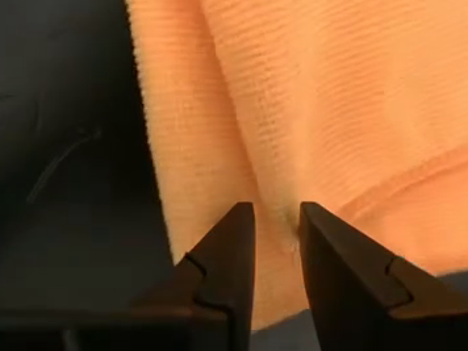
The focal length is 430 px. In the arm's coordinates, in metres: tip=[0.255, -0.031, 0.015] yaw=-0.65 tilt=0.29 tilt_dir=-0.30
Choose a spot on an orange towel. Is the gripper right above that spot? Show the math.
Orange towel: at (398, 55)
Going straight down, the gripper lands at: (277, 221)
Error right in the image ≈ 0.038 m
Error up in the image ≈ 0.041 m
Image right, in the arm's axes = (cos(yaw), sin(yaw)) = (cos(-0.65), sin(-0.65)) = (0.796, -0.605)
Image up, in the arm's axes = (-sin(yaw), cos(yaw)) = (0.605, 0.796)
Move = error right × image right + error up × image up = 0.038 × (0.796, -0.605) + 0.041 × (0.605, 0.796) = (0.055, 0.010) m
New position = tip + move = (0.255, -0.031) + (0.055, 0.010) = (0.310, -0.021) m
Distance to move = √(0.055² + 0.010²) = 0.056 m
Lined up (within 0.02 m)? 0.056 ≥ 0.02, so no
